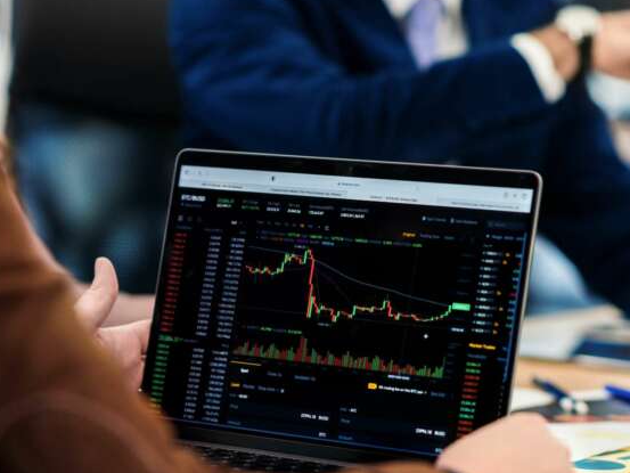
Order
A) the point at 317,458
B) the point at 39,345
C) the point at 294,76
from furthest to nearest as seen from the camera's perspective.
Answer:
the point at 294,76
the point at 317,458
the point at 39,345

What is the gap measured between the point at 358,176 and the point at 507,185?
11 centimetres

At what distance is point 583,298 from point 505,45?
3.48m

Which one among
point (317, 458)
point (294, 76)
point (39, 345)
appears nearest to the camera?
point (39, 345)

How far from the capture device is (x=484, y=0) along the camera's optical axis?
188 cm

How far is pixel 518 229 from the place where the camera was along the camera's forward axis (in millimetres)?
962

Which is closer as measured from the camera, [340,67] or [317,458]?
[317,458]

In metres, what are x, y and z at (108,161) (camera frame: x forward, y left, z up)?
(1.88, 0.29, 0.11)

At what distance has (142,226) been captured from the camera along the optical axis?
1875 mm

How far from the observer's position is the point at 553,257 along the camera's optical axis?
5.67 meters

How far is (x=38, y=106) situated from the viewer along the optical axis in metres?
1.85

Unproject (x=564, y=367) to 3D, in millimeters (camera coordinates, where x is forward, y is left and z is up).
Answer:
(1475, -272, -143)

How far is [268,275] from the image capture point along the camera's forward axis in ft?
3.28

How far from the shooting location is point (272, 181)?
103cm

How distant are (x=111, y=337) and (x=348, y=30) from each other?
864 millimetres

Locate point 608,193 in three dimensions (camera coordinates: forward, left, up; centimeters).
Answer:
(177, -39, 6)

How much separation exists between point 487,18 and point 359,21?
0.19 metres

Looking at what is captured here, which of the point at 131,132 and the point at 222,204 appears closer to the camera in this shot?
the point at 222,204

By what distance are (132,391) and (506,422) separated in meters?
0.27

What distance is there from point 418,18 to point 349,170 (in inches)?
35.2

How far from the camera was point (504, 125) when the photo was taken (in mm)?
1549

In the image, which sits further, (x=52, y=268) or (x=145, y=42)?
(x=145, y=42)

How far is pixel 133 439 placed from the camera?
1.91 feet
